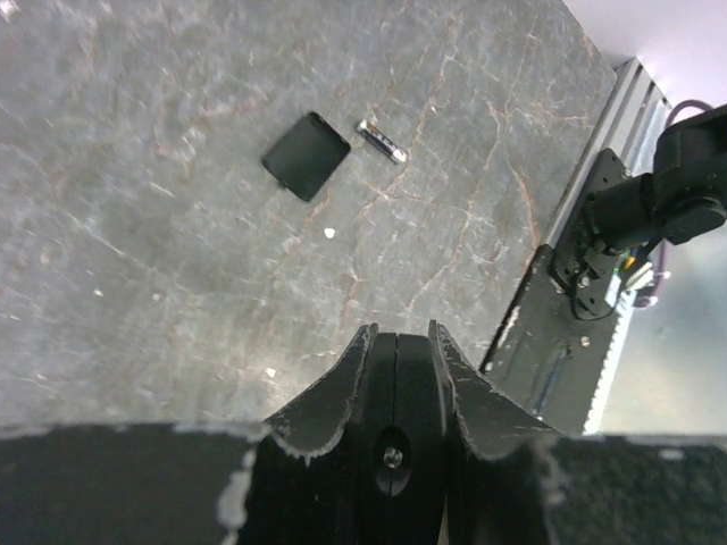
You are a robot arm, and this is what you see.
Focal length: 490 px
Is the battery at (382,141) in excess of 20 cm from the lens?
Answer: yes
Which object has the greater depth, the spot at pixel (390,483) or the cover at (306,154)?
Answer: the cover at (306,154)
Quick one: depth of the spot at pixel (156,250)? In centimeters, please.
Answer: roughly 27.3 cm
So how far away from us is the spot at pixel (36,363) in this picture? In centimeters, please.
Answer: roughly 23.6 cm
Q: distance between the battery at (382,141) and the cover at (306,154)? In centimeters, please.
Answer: roughly 6.3 cm
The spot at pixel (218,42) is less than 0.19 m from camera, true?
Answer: no
